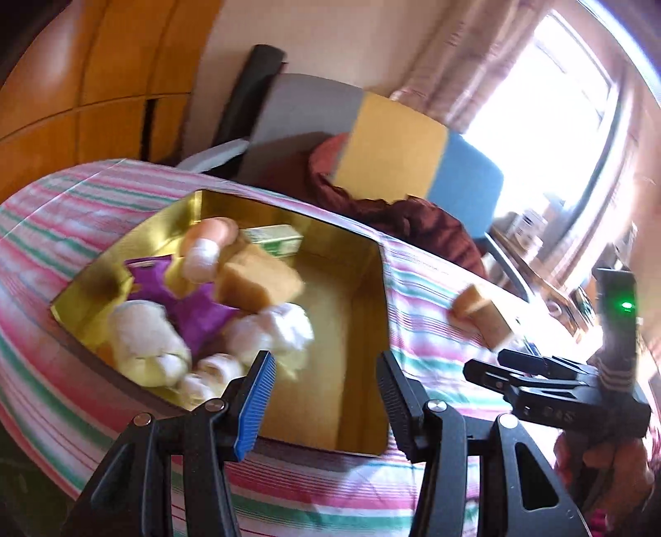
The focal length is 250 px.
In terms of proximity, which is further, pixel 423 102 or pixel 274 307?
pixel 423 102

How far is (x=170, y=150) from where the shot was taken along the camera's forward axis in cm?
97.3

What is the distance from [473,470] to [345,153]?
1001 mm

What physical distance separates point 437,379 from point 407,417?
8.52 inches

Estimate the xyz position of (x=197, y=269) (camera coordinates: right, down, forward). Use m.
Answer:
(-0.126, -0.018, 0.228)

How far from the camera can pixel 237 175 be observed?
94.5 centimetres

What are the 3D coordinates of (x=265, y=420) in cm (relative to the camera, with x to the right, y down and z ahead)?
(-4.6, 10.1, 17.2)

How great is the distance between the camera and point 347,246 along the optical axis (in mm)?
346

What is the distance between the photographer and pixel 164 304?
18.7 cm

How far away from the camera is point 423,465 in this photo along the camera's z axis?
170mm

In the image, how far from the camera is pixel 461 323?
0.362 meters

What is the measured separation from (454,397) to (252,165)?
3.343ft

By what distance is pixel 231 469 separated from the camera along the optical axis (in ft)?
0.434

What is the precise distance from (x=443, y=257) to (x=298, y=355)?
0.600m

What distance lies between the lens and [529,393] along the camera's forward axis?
0.330ft

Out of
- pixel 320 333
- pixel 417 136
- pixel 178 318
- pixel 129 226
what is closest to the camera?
pixel 178 318

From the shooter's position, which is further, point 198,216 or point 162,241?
point 198,216

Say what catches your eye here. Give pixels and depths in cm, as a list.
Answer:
- gold tin (364, 289): 33.0 cm
